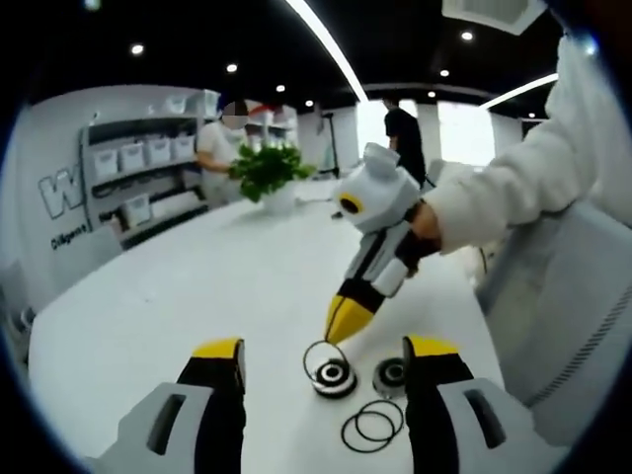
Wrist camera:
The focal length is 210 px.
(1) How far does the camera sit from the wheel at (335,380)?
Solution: 16.2 cm
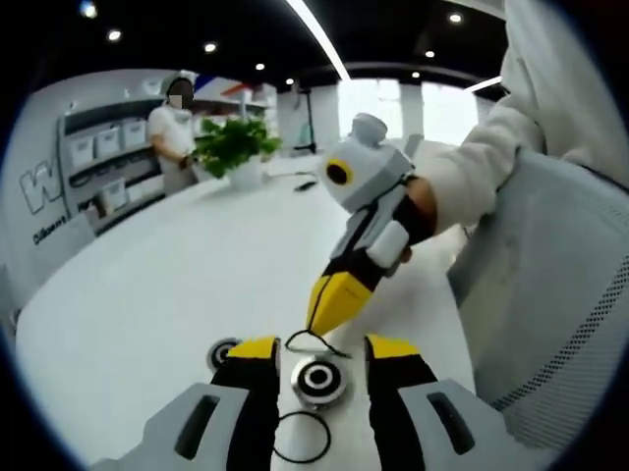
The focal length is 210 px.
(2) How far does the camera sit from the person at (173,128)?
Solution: 101.5 cm
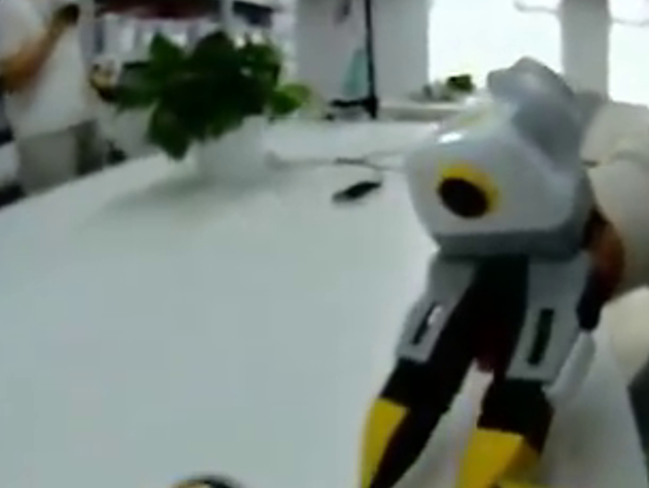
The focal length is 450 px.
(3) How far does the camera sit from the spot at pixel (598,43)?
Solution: 409.3 cm
